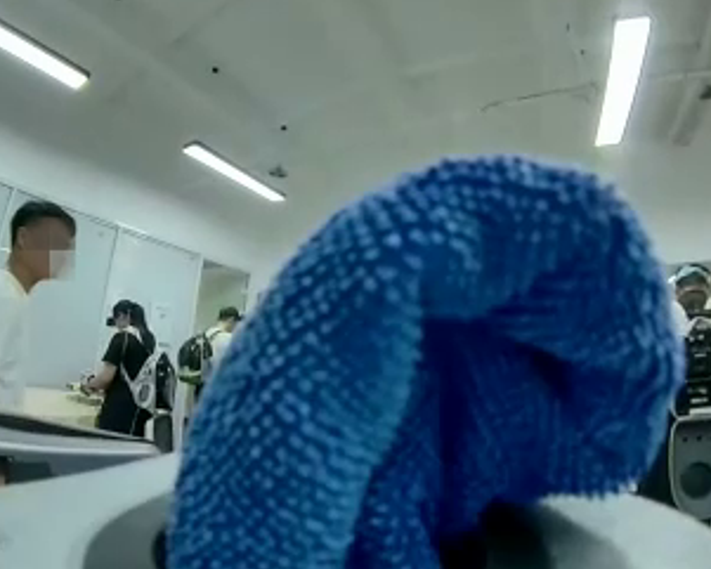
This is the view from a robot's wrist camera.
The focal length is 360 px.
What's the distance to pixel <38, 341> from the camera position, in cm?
Looks like 250 cm.
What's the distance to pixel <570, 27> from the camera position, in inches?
I'd estimate 86 in.
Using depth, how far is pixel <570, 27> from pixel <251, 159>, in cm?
The distance is about 369 cm.
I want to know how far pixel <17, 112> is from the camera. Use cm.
Close to 220 cm.
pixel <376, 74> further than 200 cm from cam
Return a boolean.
True
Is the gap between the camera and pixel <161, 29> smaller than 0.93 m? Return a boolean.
False
